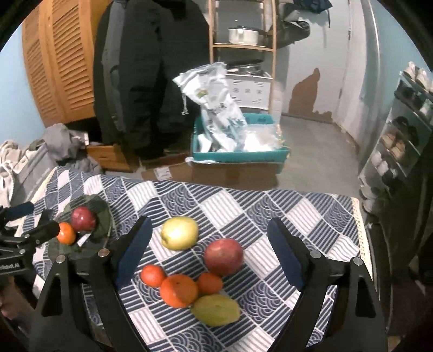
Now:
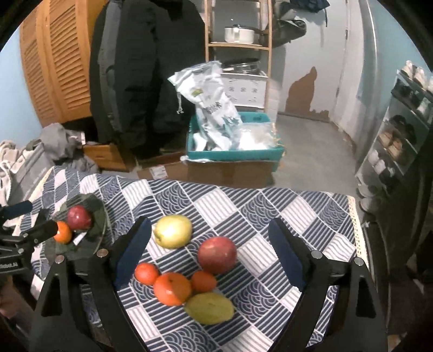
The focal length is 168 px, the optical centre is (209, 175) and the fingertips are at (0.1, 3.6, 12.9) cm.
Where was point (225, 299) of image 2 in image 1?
[231, 301]
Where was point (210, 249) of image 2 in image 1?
[217, 251]
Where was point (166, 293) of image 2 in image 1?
[172, 295]
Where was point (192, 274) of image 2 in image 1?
[198, 276]
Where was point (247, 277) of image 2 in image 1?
[253, 278]
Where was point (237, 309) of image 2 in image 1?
[243, 311]
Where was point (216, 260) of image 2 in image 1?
[222, 262]
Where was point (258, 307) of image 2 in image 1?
[264, 309]
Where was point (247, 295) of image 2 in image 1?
[253, 297]
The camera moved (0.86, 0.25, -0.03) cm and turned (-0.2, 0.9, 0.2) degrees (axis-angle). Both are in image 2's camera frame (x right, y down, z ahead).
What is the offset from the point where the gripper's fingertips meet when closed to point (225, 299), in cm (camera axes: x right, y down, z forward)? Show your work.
In image 1: (231, 301)
Lens distortion: too large to triangulate
Depth by eye ≈ 21.7 cm
Right of the camera ≈ 2.6 cm
Down from the camera ≈ 20.3 cm
From the fingertips = (right, down, depth) - fingertips = (2.6, 20.3, 21.7) - (0.1, 3.6, 12.9) = (2.5, 16.7, 8.8) cm
Would the fingertips close on that exact spot? no
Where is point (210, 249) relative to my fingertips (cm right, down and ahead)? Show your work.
In image 1: (217, 251)
Lens distortion: small
Without the rotation = (217, 251) rotated by (0.2, -0.9, -0.2) degrees = (215, 250)
Parallax in x = 215 - 210 = 5 px, too small to triangulate
Depth by eye ≈ 27.2 cm
Right of the camera ≈ 0.2 cm
Down from the camera ≈ 12.9 cm
From the fingertips = (right, down, depth) - fingertips = (0.2, 12.9, 27.2) - (0.1, 3.6, 12.9) = (0.1, 9.3, 14.3) cm
Would the fingertips close on that exact spot? no
